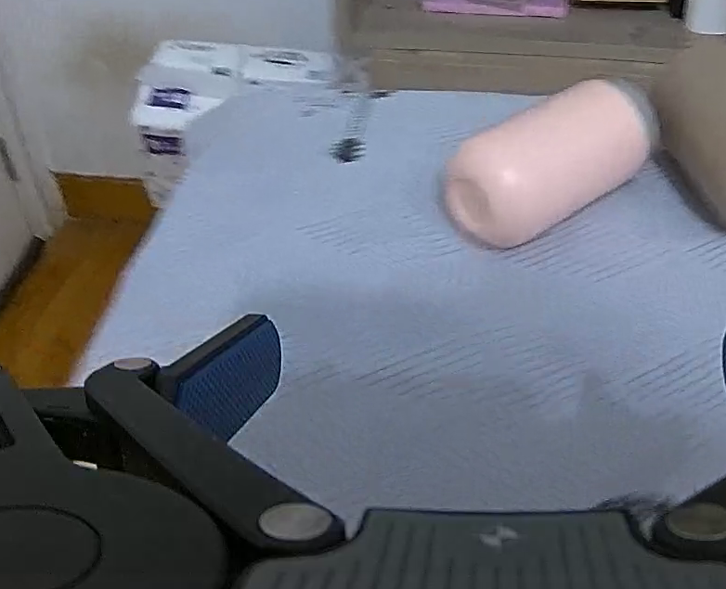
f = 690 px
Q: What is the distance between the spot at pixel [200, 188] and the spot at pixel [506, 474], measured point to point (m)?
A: ~0.248 m
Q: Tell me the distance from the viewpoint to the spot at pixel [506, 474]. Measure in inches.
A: I'd say 10.1 in.
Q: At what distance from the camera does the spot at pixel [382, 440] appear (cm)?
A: Around 27.4 cm.
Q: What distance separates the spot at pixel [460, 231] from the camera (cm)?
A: Roughly 36.1 cm from the viewpoint.
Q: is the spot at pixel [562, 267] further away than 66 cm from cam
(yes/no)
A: No
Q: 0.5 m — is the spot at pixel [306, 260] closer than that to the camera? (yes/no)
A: Yes
